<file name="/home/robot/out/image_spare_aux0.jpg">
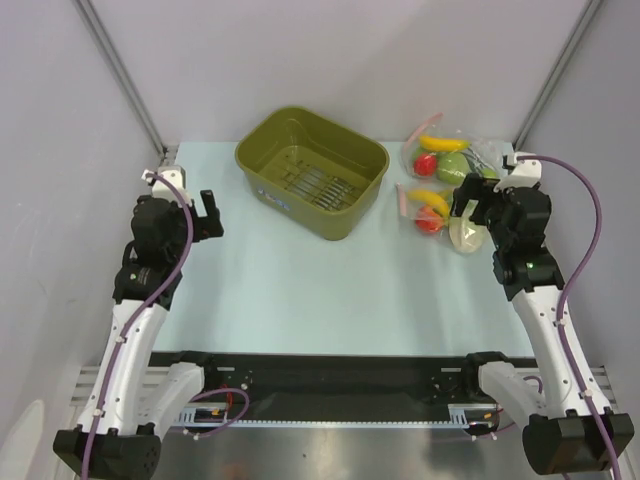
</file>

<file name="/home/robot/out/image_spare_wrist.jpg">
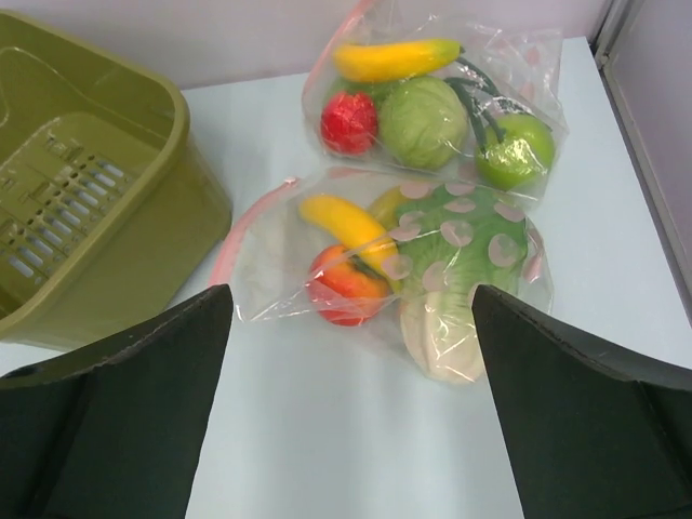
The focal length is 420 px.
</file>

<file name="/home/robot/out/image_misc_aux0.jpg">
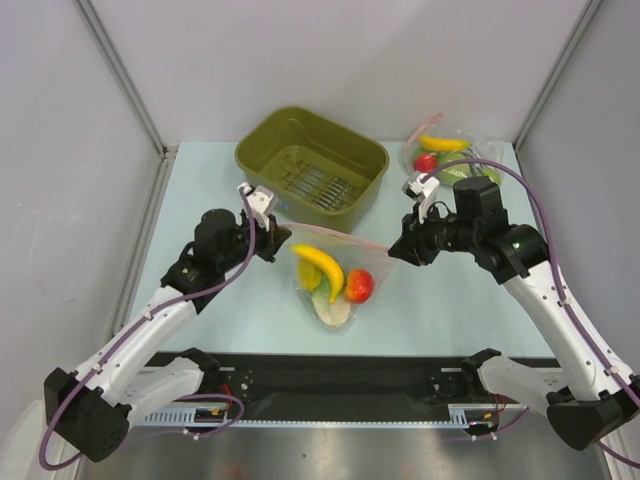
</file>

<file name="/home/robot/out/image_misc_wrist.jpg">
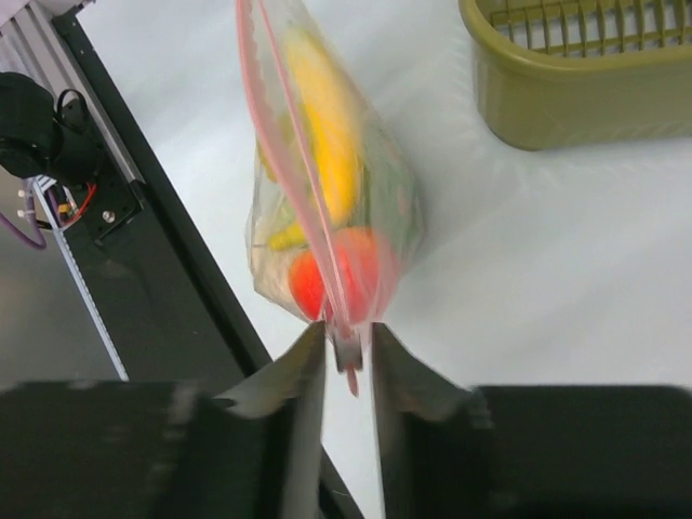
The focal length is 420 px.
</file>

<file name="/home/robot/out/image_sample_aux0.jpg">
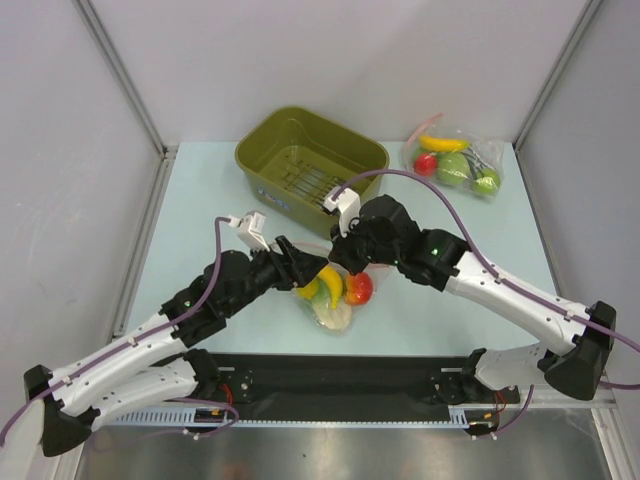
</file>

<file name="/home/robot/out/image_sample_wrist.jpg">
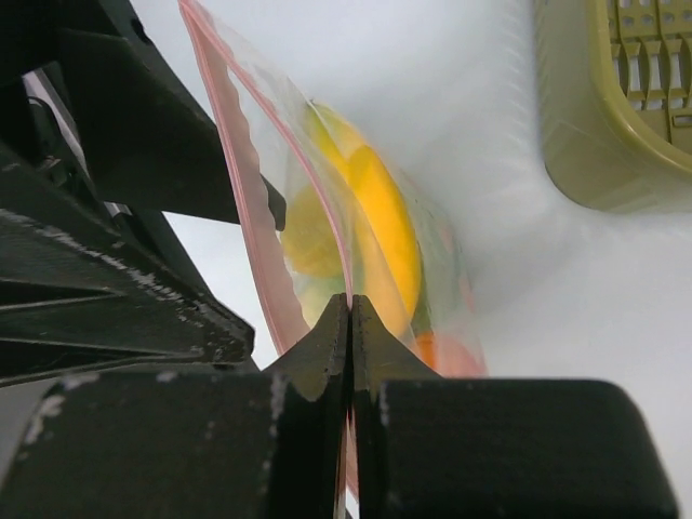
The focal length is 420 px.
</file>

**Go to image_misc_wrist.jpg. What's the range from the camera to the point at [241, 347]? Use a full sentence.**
The range from the camera to the point at [241, 347] is 18.0 inches.

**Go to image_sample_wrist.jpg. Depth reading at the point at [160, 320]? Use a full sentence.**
Seen from the camera, the point at [160, 320] lies at a depth of 5.0 inches.

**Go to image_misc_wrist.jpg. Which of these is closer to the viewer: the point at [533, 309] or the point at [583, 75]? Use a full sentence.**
Comparing how far the point at [533, 309] and the point at [583, 75] are from the camera, the nearer is the point at [583, 75].

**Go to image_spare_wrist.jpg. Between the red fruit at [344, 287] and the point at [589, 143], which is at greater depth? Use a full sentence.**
Of the red fruit at [344, 287] and the point at [589, 143], the more distant from the viewpoint is the point at [589, 143].

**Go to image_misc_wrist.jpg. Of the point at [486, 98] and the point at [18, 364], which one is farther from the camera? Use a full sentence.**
Of the point at [18, 364] and the point at [486, 98], the one with the larger depth is the point at [18, 364].

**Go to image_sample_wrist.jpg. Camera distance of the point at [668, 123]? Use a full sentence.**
The depth of the point at [668, 123] is 13.9 inches.

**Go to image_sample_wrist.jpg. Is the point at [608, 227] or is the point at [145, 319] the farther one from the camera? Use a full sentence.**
Of the point at [608, 227] and the point at [145, 319], the camera is farther from the point at [608, 227].

